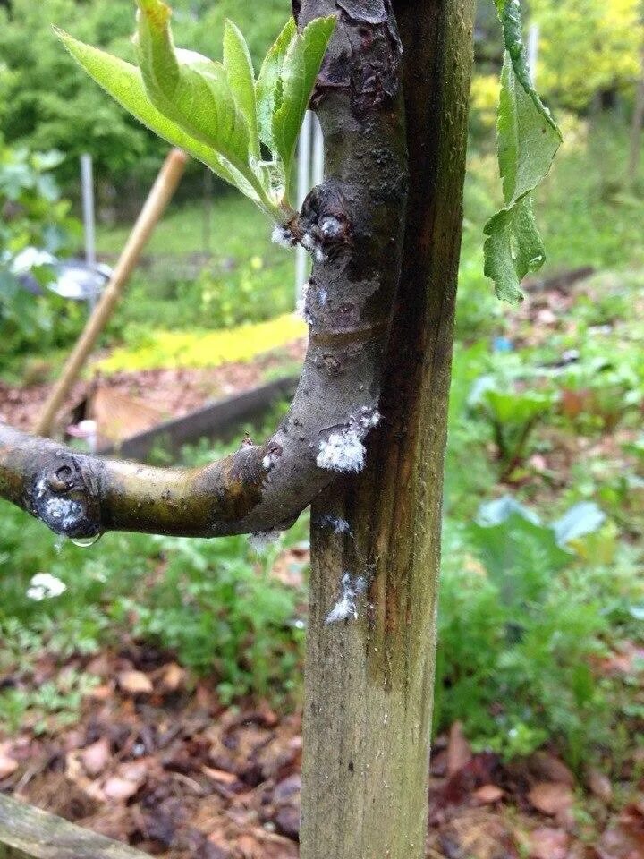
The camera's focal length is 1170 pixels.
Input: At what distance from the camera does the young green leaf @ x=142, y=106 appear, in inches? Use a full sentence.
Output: The young green leaf @ x=142, y=106 appears at a camera distance of 12.4 in.
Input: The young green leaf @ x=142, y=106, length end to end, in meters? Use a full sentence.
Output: The estimate for the length of the young green leaf @ x=142, y=106 is 0.071 m.
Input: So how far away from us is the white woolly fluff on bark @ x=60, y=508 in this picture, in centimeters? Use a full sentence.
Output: The camera is separated from the white woolly fluff on bark @ x=60, y=508 by 33.1 cm.
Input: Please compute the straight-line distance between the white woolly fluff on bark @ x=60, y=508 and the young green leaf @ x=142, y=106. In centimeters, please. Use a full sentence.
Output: distance from the white woolly fluff on bark @ x=60, y=508 to the young green leaf @ x=142, y=106 is roughly 11.4 cm
